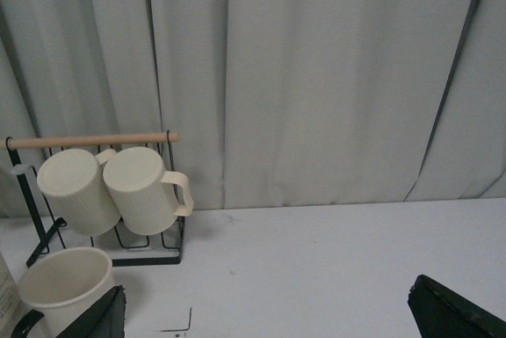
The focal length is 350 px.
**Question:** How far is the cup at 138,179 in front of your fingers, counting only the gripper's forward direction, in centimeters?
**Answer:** Around 30.6 centimeters forward.

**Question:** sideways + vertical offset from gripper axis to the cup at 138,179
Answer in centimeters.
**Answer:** It's 11.3 centimeters left and 10.9 centimeters down.

